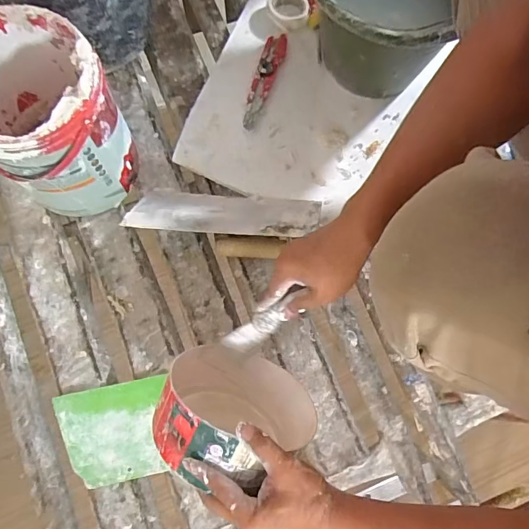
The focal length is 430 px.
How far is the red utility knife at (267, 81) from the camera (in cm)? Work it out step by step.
Edges: (281, 34), (247, 130)
True span across the line of sight: about 16.0 cm
Span in the image = sqrt((281 - 247)^2 + (130 - 34)^2) = 102 px
Depth = focal length * true span / span in the image = 430 * 16.0 / 102 = 67.5 cm
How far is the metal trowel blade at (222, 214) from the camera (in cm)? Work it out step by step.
Edges: (131, 209), (319, 221)
True span across the line of sight: about 26.7 cm
Span in the image = sqrt((319 - 131)^2 + (221 - 209)^2) = 188 px
Depth = focal length * true span / span in the image = 430 * 26.7 / 188 = 61.1 cm
